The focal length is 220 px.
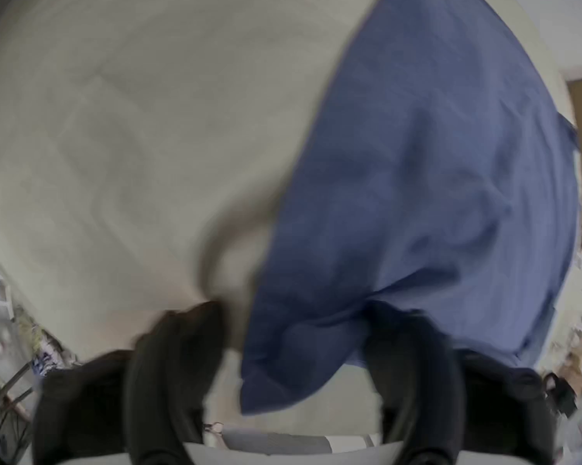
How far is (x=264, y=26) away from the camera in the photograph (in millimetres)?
74

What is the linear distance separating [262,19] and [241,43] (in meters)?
0.020

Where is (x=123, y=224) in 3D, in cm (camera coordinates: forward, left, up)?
(8.2, 7.7, 0.2)

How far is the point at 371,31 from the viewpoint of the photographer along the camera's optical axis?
0.095m

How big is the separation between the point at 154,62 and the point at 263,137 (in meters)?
0.067

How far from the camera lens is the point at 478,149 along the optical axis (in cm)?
11.7

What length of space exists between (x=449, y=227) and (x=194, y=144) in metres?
0.157

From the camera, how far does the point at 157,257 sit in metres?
0.088

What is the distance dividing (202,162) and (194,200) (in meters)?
0.017

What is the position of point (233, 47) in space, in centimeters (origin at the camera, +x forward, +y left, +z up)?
(7.4, 2.7, 8.4)

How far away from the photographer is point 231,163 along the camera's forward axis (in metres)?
0.087

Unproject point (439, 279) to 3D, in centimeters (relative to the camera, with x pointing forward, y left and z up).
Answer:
(12.8, -10.1, -3.4)

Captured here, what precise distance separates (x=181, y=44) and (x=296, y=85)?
0.061 meters

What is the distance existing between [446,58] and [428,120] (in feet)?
0.207

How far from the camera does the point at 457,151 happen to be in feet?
0.382

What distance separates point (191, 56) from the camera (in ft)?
0.234

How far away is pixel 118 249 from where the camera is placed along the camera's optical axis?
0.269 feet

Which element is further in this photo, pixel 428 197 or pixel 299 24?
pixel 428 197

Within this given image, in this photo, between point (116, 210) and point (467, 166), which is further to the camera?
point (467, 166)

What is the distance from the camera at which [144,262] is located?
0.086 m
